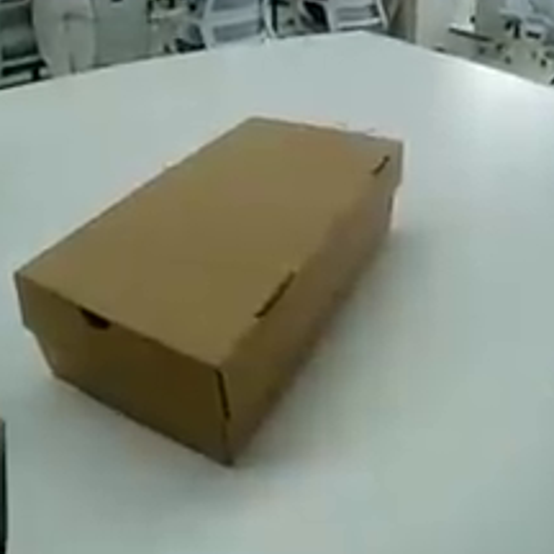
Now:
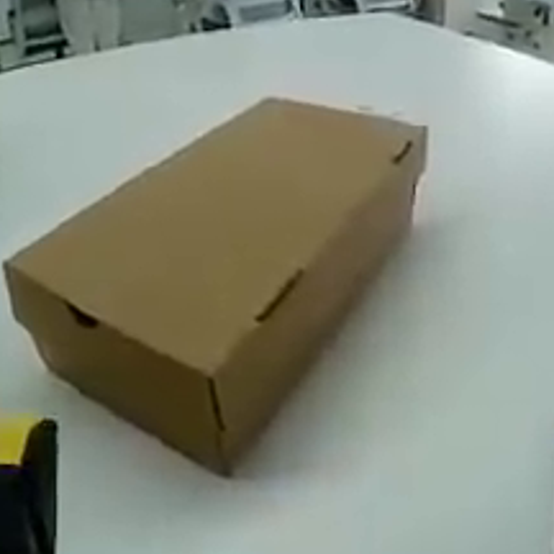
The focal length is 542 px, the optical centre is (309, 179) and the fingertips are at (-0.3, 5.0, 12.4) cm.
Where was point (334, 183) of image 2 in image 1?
[318, 196]
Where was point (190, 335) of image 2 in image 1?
[197, 332]
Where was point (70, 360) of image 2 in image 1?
[75, 363]
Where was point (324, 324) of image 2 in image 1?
[307, 332]
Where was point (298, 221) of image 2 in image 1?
[287, 230]
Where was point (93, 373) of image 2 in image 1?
[97, 374]
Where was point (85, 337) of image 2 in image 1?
[95, 339]
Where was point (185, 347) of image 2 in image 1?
[193, 343]
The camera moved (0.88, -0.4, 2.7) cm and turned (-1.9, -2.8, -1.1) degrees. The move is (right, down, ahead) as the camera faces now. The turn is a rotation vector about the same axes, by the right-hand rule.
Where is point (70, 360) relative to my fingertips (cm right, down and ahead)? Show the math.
Match in image 1: (75, 363)
Lens distortion: large, but it has little effect on this depth
Without the rotation = (75, 363) rotated by (1.9, 2.8, 1.1) degrees = (105, 336)
Shift in x = 105 - 70 = 35 px
Pixels from centre = 105 - 309 = -204 px
Depth = (focal length * move right - pixels from centre * move ahead) / shift = (542 * 0.88 - (-204) * 2.7) / 35 = (476.96 - (-550.8)) / 35 = 1027.76 / 35 = 29.4 cm
Right of the camera ≈ -14.6 cm
Down from the camera ≈ 11.0 cm
From the fingertips = (right, down, depth) - fingertips = (-14.6, 11.0, 29.4) - (-0.3, 5.0, 12.4) = (-14.3, 6.0, 17.0) cm
Between the fingers? no
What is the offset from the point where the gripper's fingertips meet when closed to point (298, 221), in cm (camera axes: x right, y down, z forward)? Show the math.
Match in image 1: (287, 230)
Lens distortion: too large to triangulate
Depth ≈ 31.9 cm
Right of the camera = (x - centre x) * depth / focal length = (298 - 309) * 31.9 / 542 = -0.6 cm
Down from the camera = (y - centre y) * depth / focal length = (221 - 179) * 31.9 / 542 = 2.5 cm
From the fingertips = (right, down, depth) - fingertips = (-0.6, 2.5, 31.9) - (-0.3, 5.0, 12.4) = (-0.3, -2.5, 19.5) cm
Between the fingers? no
